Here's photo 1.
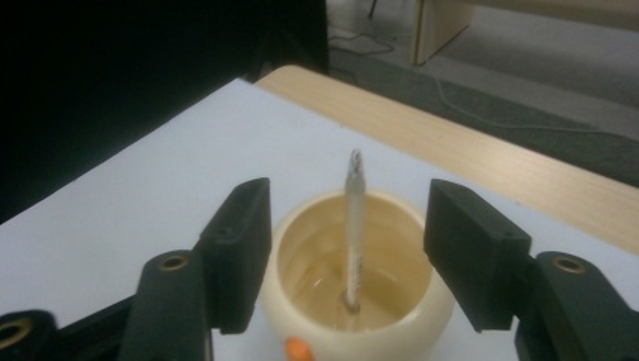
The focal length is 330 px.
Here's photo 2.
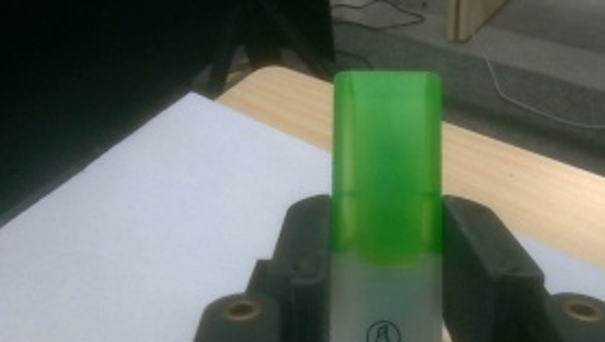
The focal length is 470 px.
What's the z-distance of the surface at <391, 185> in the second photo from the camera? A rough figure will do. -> 8 cm
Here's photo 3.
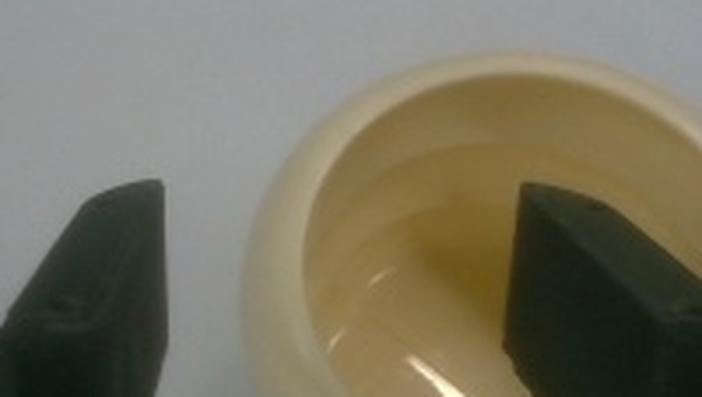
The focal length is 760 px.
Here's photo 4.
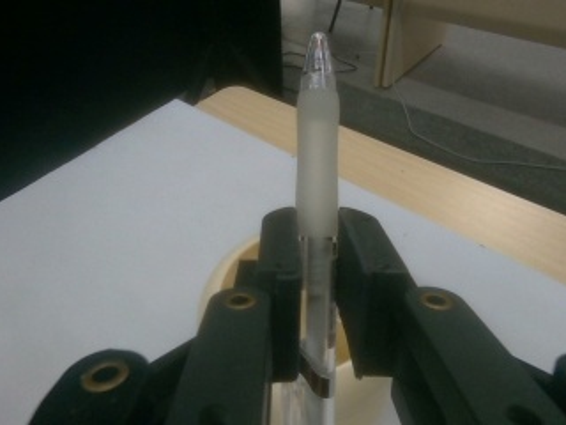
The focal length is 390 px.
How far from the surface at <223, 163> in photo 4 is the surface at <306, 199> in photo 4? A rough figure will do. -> 33 cm
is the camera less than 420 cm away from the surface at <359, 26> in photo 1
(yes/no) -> yes
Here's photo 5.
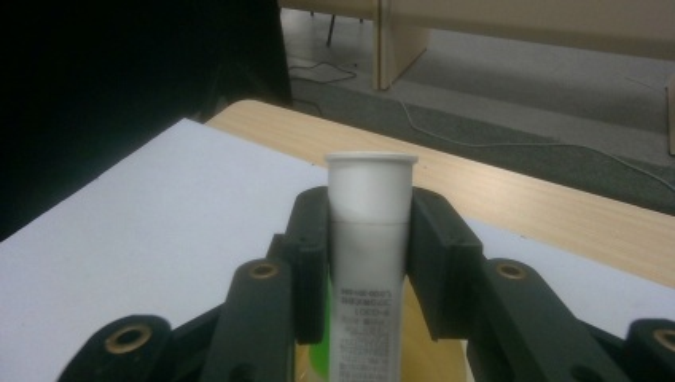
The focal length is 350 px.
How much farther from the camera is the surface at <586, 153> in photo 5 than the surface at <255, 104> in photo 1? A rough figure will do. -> 88 cm
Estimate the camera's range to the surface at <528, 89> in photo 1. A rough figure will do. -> 147 cm
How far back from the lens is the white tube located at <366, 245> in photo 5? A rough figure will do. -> 8 cm
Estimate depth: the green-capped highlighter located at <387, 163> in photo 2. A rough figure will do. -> 8 cm
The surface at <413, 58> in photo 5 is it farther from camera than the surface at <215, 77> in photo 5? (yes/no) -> yes
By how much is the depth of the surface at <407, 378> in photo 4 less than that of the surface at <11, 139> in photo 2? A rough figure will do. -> 81 cm
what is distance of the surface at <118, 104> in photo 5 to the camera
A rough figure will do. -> 88 cm
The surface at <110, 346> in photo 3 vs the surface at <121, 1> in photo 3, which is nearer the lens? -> the surface at <110, 346> in photo 3
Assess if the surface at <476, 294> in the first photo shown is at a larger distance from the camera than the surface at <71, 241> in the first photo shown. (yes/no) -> no
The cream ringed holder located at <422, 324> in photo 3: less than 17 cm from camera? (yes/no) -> no
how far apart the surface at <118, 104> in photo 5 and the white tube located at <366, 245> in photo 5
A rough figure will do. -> 101 cm
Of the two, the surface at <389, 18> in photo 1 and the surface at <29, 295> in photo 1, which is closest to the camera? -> the surface at <29, 295> in photo 1
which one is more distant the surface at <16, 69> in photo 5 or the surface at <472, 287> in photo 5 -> the surface at <16, 69> in photo 5
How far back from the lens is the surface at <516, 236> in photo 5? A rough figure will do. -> 27 cm
